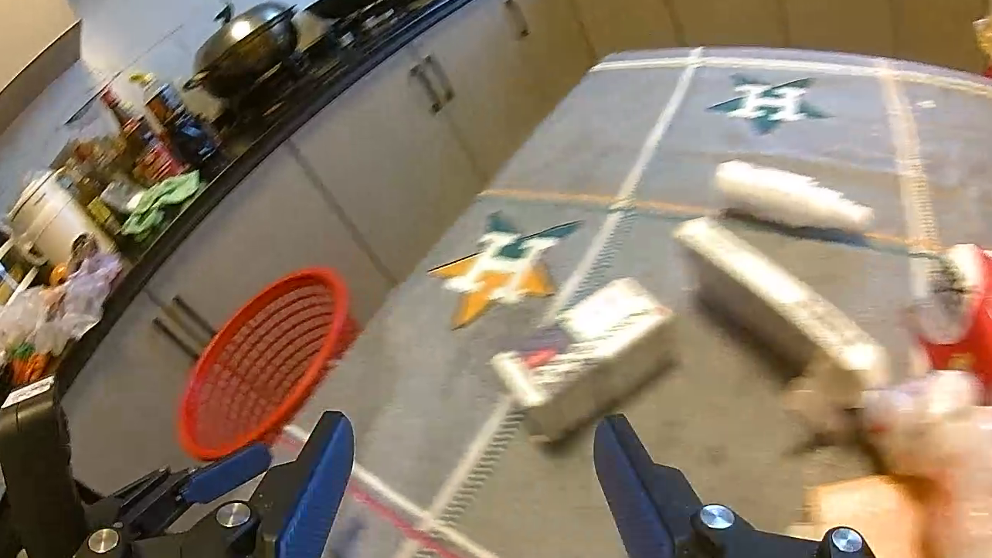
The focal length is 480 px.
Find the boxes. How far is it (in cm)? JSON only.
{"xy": [597, 362], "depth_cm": 19.5}
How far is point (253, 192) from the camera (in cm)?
81.3
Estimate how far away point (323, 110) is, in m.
0.882
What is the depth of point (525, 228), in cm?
34.0
